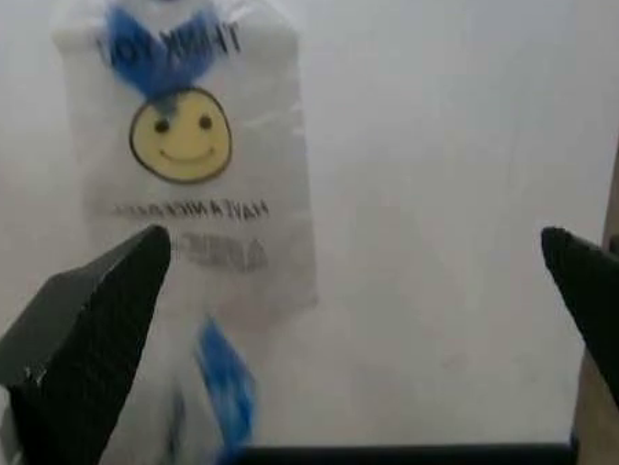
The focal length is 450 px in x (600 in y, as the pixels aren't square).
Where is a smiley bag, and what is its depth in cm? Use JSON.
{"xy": [182, 77], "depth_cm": 52.0}
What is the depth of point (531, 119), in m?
0.52
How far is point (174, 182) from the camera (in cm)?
55.3
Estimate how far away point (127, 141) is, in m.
0.54
